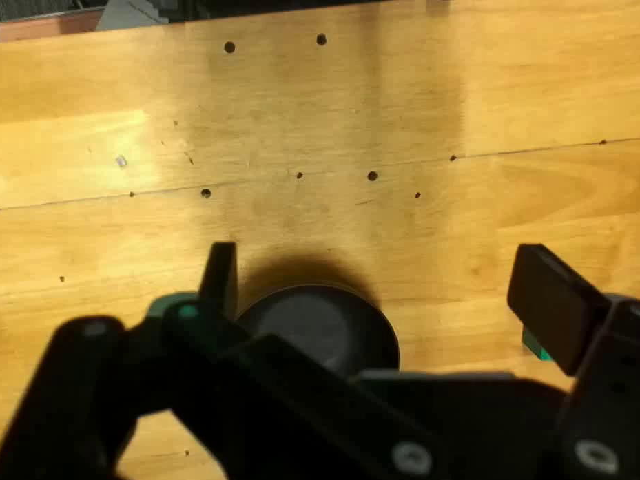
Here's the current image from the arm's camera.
Q1. Distance, pixel (176,154) to the bowl seen at (324,322), in inches?
A1. 9.0 in

Q2. I want to know how far pixel (322,226) is from the camera. Answer in inches.
A2. 19.9 in

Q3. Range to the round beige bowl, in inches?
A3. This image doesn't seem to have a round beige bowl in it.

